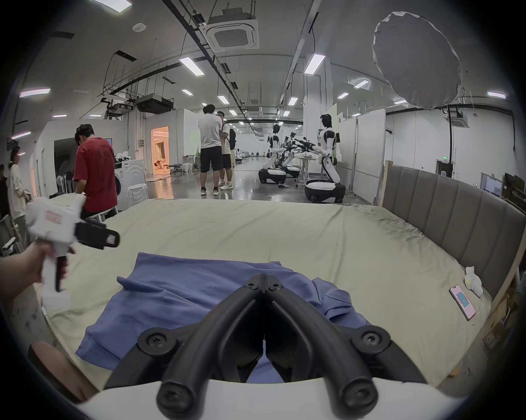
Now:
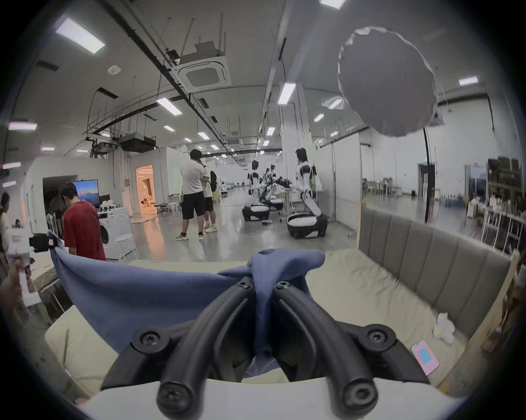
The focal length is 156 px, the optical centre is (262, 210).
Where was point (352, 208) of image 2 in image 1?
[370, 181]
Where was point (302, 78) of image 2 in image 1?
[330, 53]
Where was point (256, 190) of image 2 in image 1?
[274, 154]
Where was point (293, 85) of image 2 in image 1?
[322, 57]
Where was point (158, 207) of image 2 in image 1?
[172, 167]
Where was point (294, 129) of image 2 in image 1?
[318, 102]
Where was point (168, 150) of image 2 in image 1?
[185, 112]
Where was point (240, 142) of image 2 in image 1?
[260, 110]
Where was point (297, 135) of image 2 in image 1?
[320, 108]
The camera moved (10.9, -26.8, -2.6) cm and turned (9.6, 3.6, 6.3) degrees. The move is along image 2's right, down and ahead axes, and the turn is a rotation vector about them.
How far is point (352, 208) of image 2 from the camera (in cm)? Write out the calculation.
In image 1: (370, 181)
Lens distortion: too large to triangulate
Depth ~ 266.6 cm
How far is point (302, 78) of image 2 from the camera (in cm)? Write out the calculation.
In image 1: (330, 53)
Lens distortion: too large to triangulate
Depth ~ 472.9 cm
